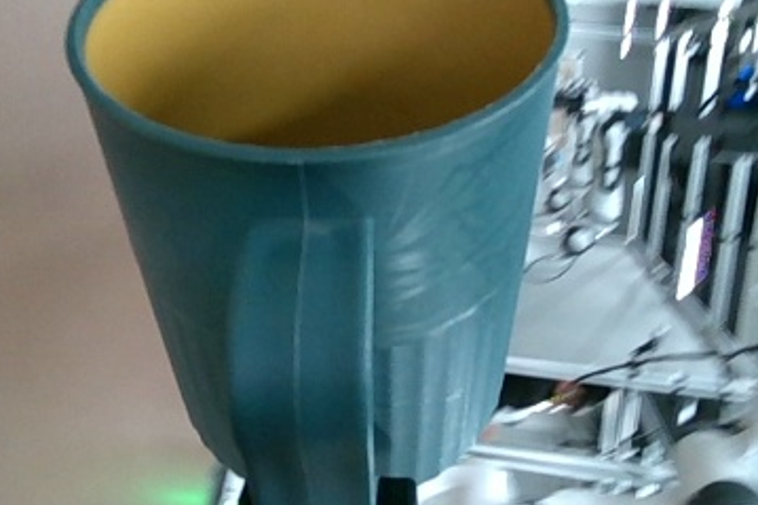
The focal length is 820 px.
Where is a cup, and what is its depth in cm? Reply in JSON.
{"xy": [330, 182], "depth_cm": 10.8}
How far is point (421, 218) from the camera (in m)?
0.115
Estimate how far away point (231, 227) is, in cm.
11.3
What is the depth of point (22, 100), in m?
0.550
